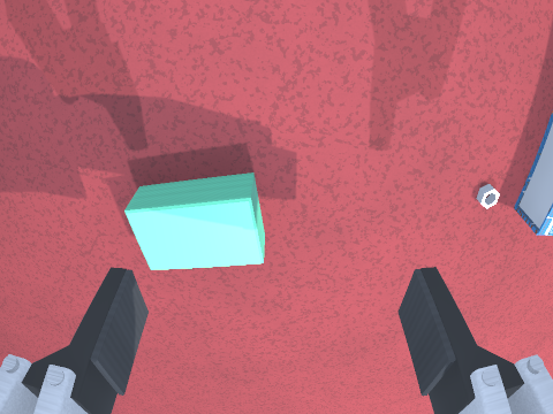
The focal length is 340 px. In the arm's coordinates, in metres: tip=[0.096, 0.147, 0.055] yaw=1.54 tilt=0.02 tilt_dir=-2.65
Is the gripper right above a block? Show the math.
Block: pixel (198, 222)
Going straight down, the gripper lands at: (274, 199)
Gap right in the image ≈ -0.028 m
Gap up in the image ≈ 0.003 m
Image right, in the arm's axes = (cos(yaw), sin(yaw)) = (cos(1.54), sin(1.54)) = (0.031, 1.000)
Image up, in the arm's axes = (-sin(yaw), cos(yaw)) = (-1.000, 0.031)
Move = gap right * image right + gap up * image up = -0.028 * (0.031, 1.000) + 0.003 * (-1.000, 0.031) = (-0.004, -0.028) m
New position = tip + move = (0.096, 0.147) + (-0.004, -0.028) = (0.092, 0.119) m
Length of the move = sqrt((-0.004)^2 + (-0.028)^2) = 0.028 m
Lined up (within 0.02 m)? 0.028 >= 0.02, so no
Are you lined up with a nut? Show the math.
Nut: pixel (490, 198)
Going straight down, the gripper lands at: (274, 199)
Gap right in the image ≈ 0.105 m
Gap up in the image ≈ 0.002 m
Image right, in the arm's axes = (cos(yaw), sin(yaw)) = (cos(1.54), sin(1.54)) = (0.031, 1.000)
Image up, in the arm's axes = (-sin(yaw), cos(yaw)) = (-1.000, 0.031)
Move = gap right * image right + gap up * image up = 0.105 * (0.031, 1.000) + 0.002 * (-1.000, 0.031) = (0.001, 0.105) m
New position = tip + move = (0.096, 0.147) + (0.001, 0.105) = (0.097, 0.252) m
Length of the move = sqrt(0.001^2 + 0.105^2) = 0.105 m
Lined up (within 0.02 m)? 0.105 >= 0.02, so no
